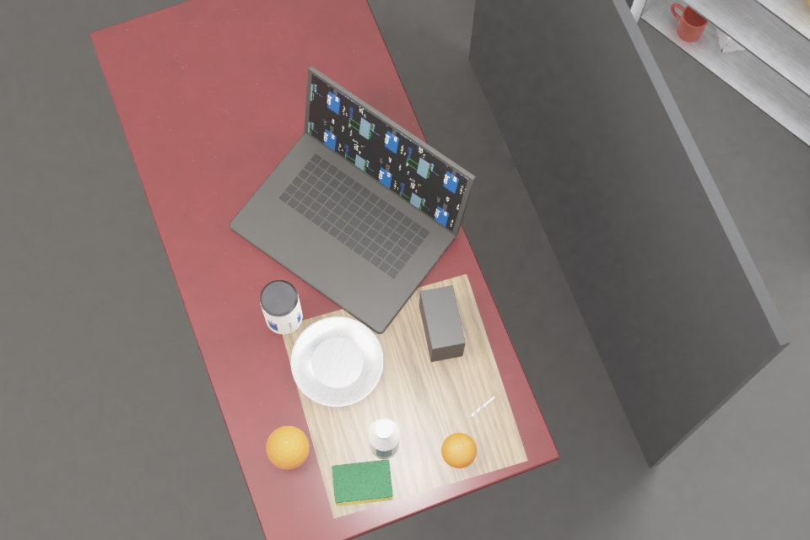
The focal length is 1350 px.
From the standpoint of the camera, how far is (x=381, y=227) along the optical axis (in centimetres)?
246.2

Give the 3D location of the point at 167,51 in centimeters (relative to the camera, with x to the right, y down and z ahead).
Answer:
(-45.6, -42.0, 258.4)

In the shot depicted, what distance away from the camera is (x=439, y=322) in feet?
7.629

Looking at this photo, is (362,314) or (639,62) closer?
(639,62)

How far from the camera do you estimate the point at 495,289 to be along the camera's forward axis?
10.445 feet

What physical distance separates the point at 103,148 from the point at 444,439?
1.366m

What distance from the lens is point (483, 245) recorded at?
3218 millimetres

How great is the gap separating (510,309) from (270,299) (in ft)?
3.247

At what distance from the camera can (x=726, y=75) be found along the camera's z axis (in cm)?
335.6

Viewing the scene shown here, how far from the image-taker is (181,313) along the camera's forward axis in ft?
10.360

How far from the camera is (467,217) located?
324.0 cm

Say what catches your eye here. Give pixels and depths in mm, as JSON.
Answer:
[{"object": "block", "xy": [441, 323], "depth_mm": 2325}, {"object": "can", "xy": [281, 306], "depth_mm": 2300}]

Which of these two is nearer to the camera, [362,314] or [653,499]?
[362,314]

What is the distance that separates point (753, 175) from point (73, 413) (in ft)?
5.617

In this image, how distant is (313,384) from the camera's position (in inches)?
93.40

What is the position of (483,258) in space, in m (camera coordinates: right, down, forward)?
(0.186, -0.027, 3.208)

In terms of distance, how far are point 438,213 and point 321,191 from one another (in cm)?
22.5

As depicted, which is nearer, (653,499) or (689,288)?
(689,288)
